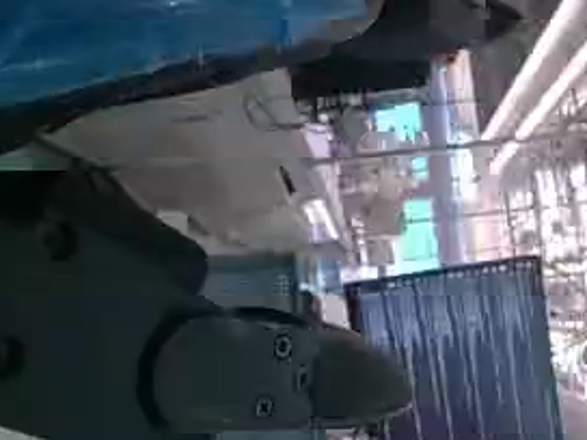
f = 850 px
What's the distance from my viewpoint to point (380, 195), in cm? Looks like 510.3 centimeters.
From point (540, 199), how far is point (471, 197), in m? roughly 0.464 meters
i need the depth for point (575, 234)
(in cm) The depth is 534.6 centimeters.
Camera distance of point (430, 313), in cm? I'd say 150.6 centimeters.
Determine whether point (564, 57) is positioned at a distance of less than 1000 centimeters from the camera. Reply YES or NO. YES
